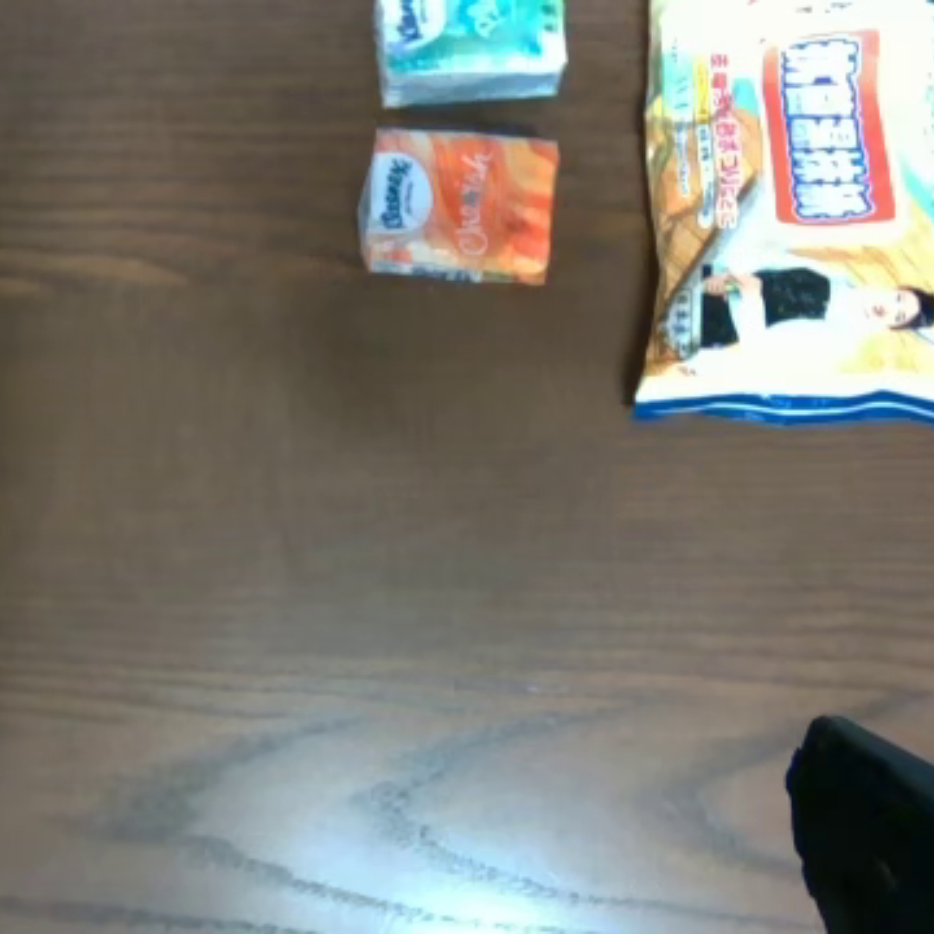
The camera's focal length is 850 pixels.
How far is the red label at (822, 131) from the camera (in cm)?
31.2
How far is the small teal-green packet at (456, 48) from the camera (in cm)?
33.5
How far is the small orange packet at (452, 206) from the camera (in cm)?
32.8
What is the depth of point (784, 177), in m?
0.31
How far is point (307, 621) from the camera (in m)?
0.34
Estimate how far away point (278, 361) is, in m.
0.35
